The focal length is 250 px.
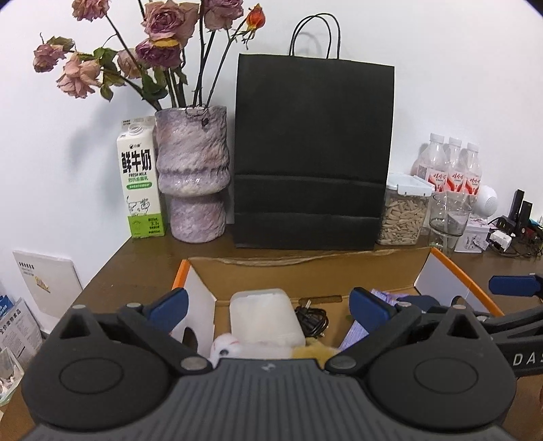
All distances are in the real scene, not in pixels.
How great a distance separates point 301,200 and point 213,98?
270mm

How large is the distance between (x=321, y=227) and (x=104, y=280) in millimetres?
379

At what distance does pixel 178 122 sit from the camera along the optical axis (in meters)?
0.35

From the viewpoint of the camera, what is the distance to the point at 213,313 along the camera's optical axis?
0.28 meters

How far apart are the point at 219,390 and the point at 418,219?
1.612 feet

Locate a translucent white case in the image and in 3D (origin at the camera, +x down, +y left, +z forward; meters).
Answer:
[266, 315], at (0.086, 0.003, 0.236)

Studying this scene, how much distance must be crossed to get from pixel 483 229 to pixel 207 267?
0.55 meters

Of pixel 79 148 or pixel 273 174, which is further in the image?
pixel 79 148

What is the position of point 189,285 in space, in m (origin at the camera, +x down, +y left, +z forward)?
(0.061, 0.084, 0.254)

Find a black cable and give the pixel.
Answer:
(311, 321)

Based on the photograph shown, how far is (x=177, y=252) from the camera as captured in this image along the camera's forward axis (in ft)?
1.41

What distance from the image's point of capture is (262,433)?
0.04 m

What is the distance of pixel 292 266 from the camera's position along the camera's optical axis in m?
0.29

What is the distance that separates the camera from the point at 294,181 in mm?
407

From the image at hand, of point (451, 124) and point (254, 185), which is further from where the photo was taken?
point (451, 124)

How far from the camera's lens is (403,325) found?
7.5 centimetres

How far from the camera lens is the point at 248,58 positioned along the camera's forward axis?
332 millimetres

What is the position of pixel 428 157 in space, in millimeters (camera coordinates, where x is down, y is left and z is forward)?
(-148, -337, 447)
